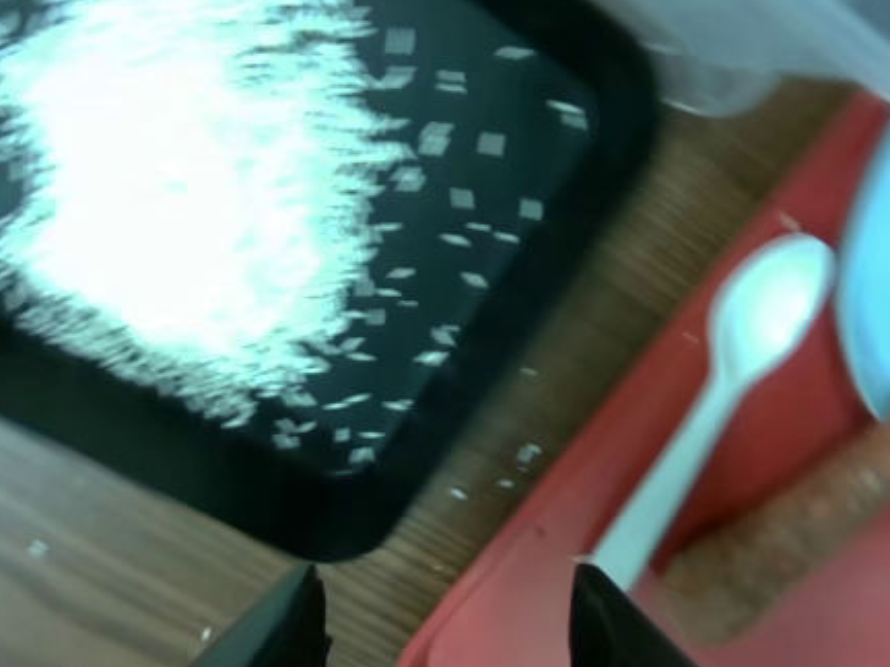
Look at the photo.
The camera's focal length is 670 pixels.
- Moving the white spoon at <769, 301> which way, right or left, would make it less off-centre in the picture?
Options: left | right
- left
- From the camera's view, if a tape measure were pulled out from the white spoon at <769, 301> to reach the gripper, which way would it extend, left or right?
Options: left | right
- left
